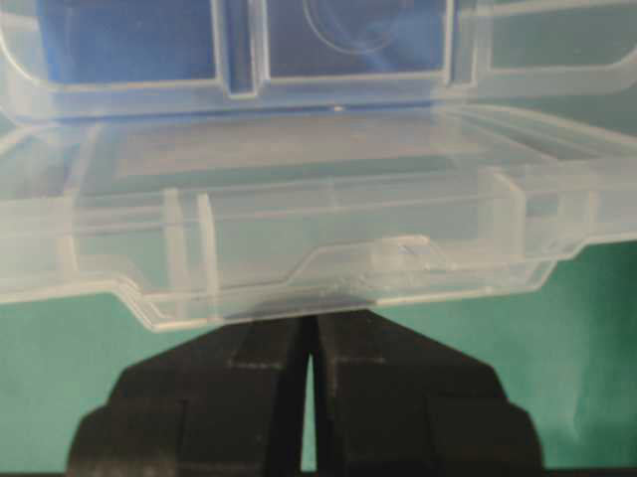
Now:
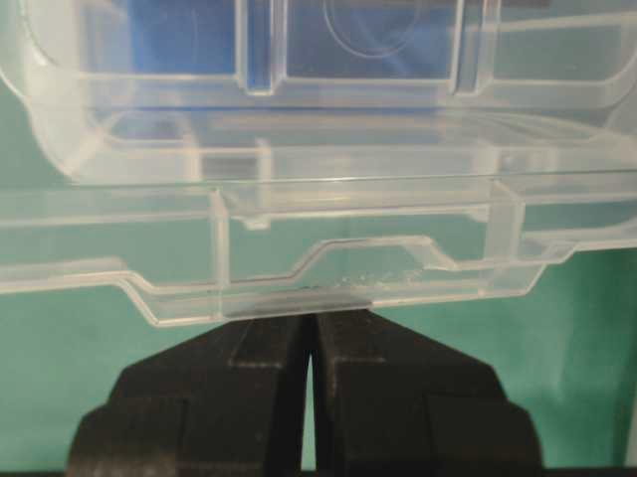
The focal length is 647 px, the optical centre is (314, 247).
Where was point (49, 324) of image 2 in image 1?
out of view
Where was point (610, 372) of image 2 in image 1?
[634, 406]
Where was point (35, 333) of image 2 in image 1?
out of view
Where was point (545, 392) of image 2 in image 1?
[559, 433]
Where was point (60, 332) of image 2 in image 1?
out of view
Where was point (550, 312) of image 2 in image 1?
[562, 341]
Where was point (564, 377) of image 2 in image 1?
[580, 415]
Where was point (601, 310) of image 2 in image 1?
[622, 336]
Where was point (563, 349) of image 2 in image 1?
[578, 383]
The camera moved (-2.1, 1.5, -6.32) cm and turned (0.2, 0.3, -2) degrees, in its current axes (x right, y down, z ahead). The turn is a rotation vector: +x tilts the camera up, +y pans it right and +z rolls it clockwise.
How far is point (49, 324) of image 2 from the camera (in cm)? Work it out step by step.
In image 1: out of view, so can't triangulate
Depth ~ 35.4 cm
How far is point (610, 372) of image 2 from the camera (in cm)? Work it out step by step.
In image 1: (634, 406)
Lens distortion: small
Corrected for the turn = (634, 406) rotated by (-0.2, -0.3, 2) degrees = (624, 419)
Disparity in y = 419 - 372 = 47 px
Pixels from centre = 419 - 247 = 172 px
Depth = (focal length * move down - pixels from centre * move ahead) / disparity = (647 * 1.5 - 172 * (-6.32)) / 47 = (970.5 - (-1087.04)) / 47 = 2057.54 / 47 = 43.8 cm
